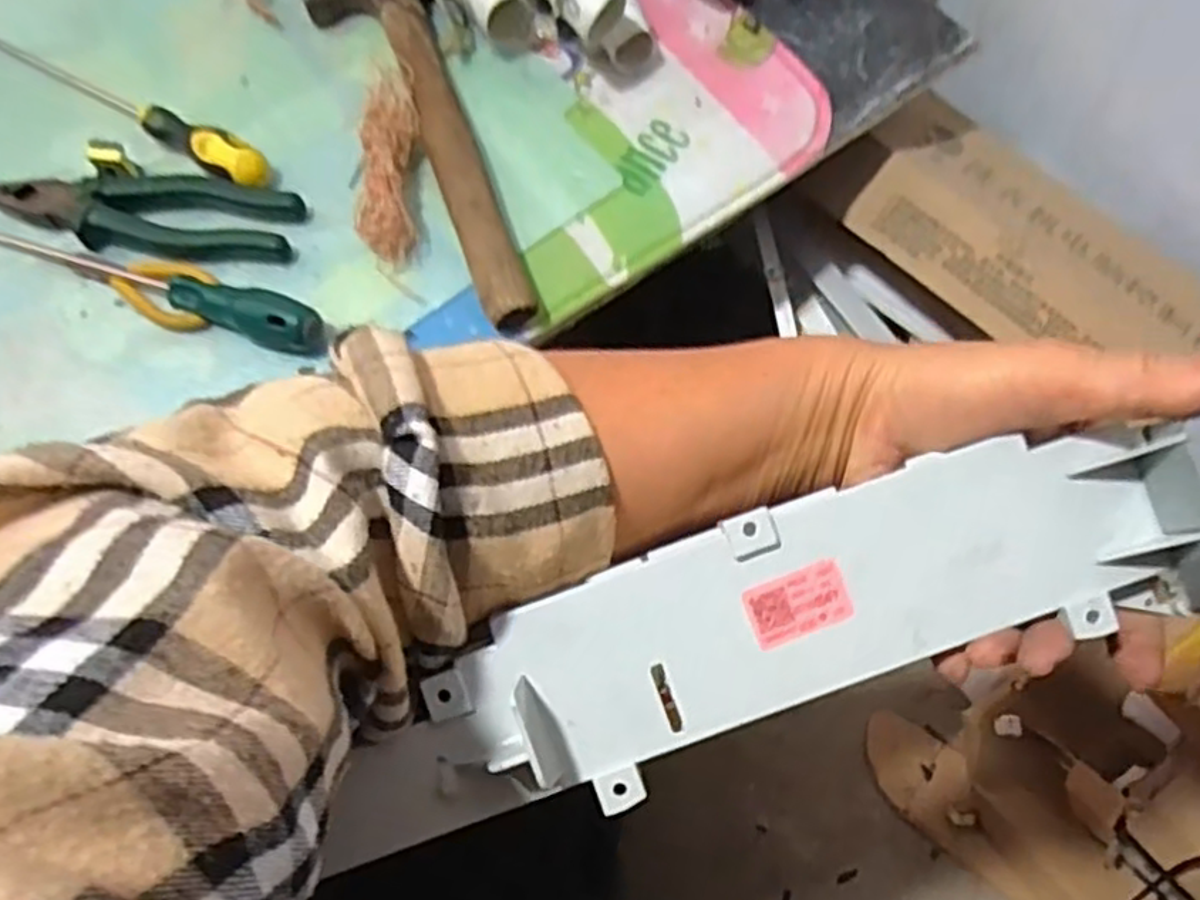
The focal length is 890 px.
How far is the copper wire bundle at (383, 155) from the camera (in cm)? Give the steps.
Opposite edges: (391, 68), (388, 268)
Actual span ~ 12.5 cm
Apparent span = sqrt((391 - 388)**2 + (268 - 68)**2) = 200 px
Depth = focal length * actual span / apparent span = 890 * 12.5 / 200 = 55.6 cm
